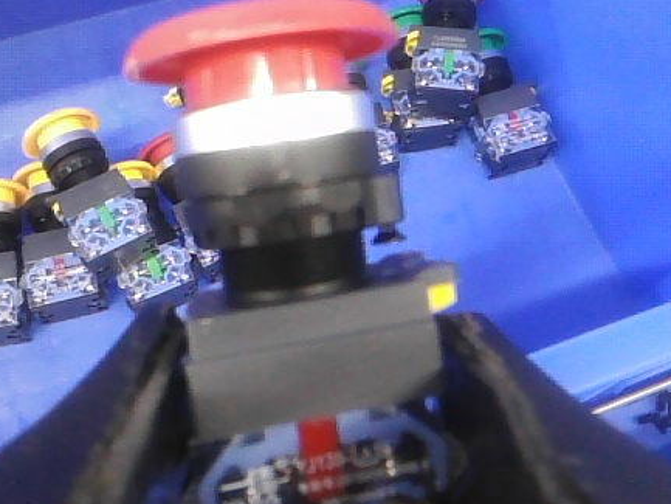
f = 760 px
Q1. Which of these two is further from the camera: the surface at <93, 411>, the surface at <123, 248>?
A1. Farther: the surface at <123, 248>

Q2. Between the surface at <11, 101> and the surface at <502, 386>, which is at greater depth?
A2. The surface at <11, 101>, by depth.

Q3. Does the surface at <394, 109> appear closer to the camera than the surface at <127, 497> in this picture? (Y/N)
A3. N

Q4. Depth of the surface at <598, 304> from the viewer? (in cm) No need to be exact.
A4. That's 40 cm.

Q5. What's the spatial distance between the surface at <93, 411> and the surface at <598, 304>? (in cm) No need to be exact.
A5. They're about 35 cm apart.

